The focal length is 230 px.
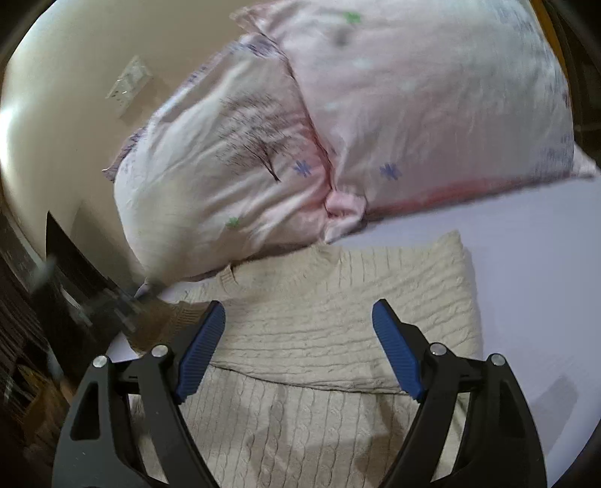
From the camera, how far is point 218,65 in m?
0.250

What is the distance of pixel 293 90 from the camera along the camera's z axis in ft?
0.823

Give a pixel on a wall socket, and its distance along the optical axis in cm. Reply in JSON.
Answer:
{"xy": [130, 86], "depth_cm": 33.9}

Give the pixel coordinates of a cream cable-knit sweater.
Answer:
(338, 319)

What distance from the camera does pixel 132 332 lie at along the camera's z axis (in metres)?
0.242

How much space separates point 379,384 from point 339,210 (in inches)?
8.37

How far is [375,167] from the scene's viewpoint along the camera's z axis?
240 mm

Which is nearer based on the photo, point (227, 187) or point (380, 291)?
point (380, 291)

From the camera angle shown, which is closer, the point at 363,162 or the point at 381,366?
the point at 381,366

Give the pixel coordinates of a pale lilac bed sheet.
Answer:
(526,282)

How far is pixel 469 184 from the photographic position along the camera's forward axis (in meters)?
0.204

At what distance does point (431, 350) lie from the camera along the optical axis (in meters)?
0.067

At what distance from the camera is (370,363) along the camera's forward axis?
16.8cm

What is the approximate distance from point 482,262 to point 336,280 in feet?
0.524

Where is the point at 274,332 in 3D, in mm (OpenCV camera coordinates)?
(-18, 99, 250)

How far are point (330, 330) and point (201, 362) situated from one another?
0.157 meters

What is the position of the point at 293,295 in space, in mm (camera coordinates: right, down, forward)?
(4, 59, 270)

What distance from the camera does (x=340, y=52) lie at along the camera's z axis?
0.187m

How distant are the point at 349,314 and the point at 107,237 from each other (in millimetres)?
955
